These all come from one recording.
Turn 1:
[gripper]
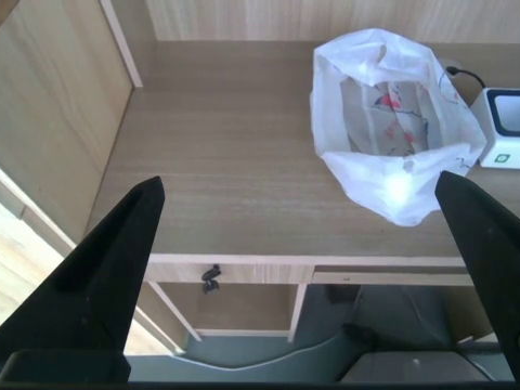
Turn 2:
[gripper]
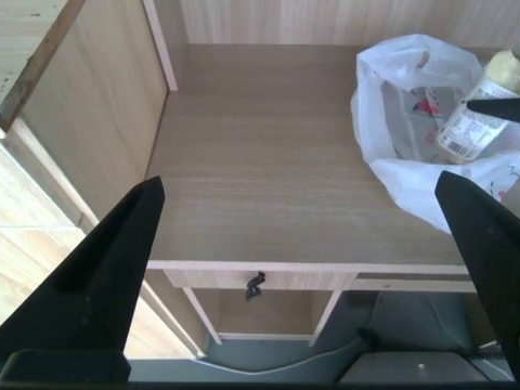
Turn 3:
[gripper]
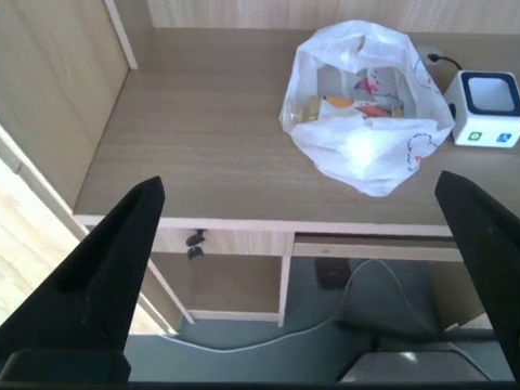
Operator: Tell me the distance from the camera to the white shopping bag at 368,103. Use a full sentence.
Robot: The distance between the lens and the white shopping bag at 368,103 is 54.8 cm.
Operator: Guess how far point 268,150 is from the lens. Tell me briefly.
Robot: The distance between the lens and point 268,150 is 57.2 cm.
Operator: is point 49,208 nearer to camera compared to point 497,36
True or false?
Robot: true
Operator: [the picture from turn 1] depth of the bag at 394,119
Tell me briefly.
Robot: The depth at the bag at 394,119 is 59.7 cm.
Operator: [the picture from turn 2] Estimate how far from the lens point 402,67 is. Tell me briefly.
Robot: From the lens, point 402,67 is about 56.6 cm away.
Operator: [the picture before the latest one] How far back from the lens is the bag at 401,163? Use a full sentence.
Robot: The estimated depth of the bag at 401,163 from the camera is 44.1 cm.
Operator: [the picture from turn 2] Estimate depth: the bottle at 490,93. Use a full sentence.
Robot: Measured from the camera, the bottle at 490,93 is 43.0 cm away.
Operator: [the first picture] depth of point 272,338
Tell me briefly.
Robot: The depth of point 272,338 is 107.0 cm.
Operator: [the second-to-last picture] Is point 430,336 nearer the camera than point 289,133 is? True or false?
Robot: false
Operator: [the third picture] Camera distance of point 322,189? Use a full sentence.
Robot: Seen from the camera, point 322,189 lies at a depth of 52.9 cm.
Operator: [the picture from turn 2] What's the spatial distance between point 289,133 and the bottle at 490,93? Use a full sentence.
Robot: Measured point to point, point 289,133 and the bottle at 490,93 are 27.9 cm apart.
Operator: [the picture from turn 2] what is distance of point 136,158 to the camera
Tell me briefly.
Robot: The range from the camera to point 136,158 is 50.2 cm.
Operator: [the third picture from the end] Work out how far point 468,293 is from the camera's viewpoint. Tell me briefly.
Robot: The range from the camera to point 468,293 is 101.4 cm.
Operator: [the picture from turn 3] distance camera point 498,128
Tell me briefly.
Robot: By my estimate, point 498,128 is 54.6 cm from the camera.
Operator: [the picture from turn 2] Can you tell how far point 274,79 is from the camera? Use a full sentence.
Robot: The distance from the camera to point 274,79 comes out to 66.8 cm.
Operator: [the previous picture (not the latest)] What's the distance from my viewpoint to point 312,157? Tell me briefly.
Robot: Point 312,157 sits 56.0 cm from the camera.
